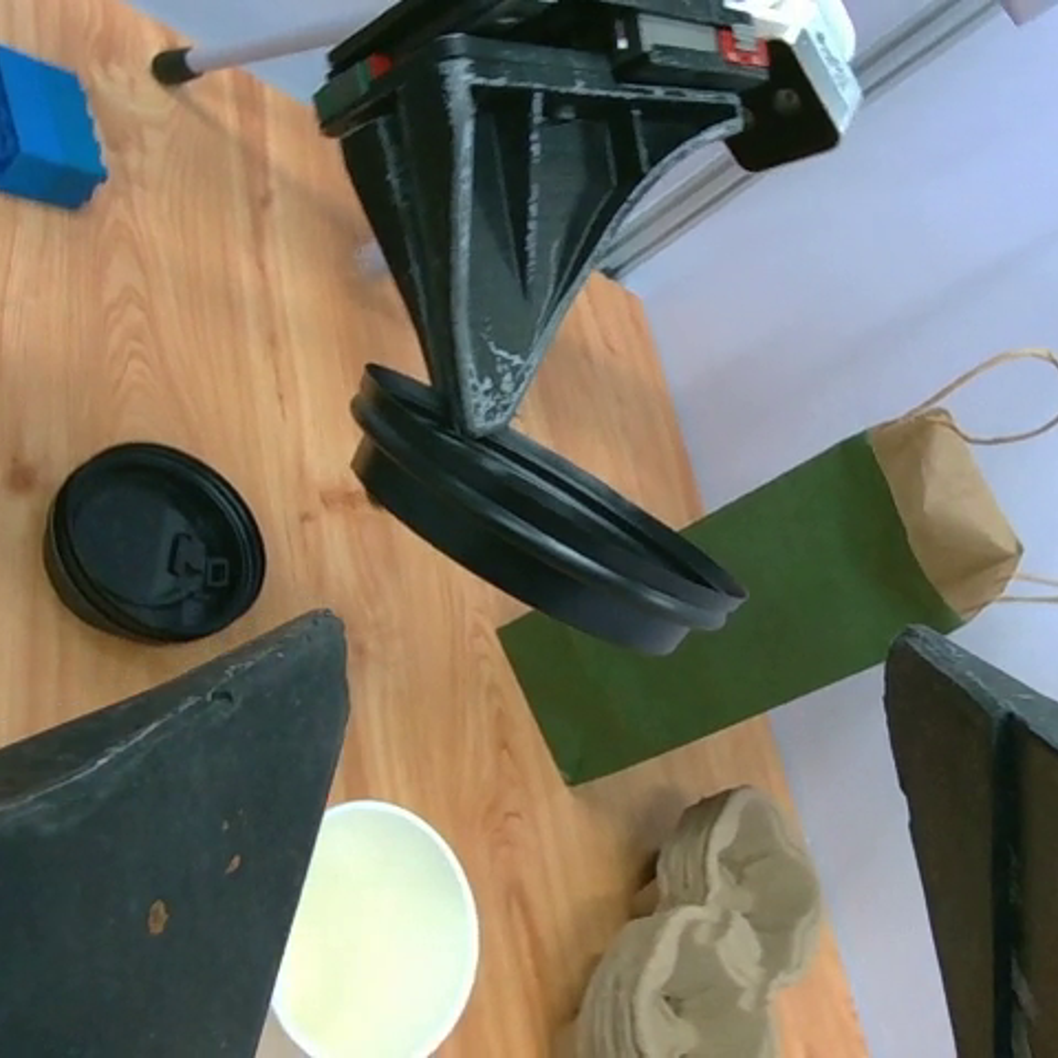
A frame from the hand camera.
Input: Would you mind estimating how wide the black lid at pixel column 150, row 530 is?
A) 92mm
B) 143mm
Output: A
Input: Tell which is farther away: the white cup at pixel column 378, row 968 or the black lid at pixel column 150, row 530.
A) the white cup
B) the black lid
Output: B
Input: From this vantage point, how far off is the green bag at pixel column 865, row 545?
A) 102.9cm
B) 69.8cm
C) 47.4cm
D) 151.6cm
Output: C
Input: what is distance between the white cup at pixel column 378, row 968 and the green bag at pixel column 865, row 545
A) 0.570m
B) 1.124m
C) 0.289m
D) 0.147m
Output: C
